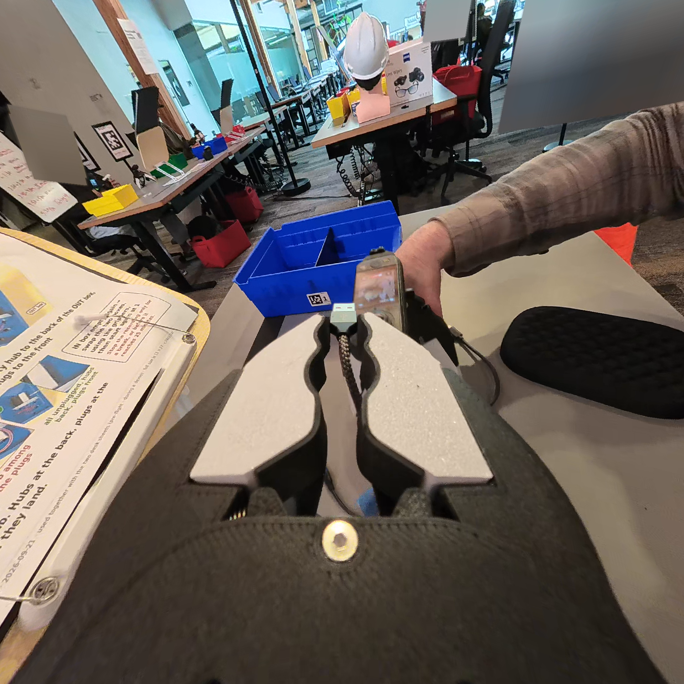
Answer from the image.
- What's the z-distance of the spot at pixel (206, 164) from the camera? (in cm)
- 241.1 centimetres
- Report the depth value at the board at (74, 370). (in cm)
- 23.3 centimetres
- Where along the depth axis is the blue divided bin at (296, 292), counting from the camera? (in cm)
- 52.0 centimetres
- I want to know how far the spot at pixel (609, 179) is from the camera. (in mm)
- 290 millimetres
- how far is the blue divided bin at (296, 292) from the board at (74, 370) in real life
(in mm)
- 336 millimetres
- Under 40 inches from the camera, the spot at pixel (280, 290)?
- Yes
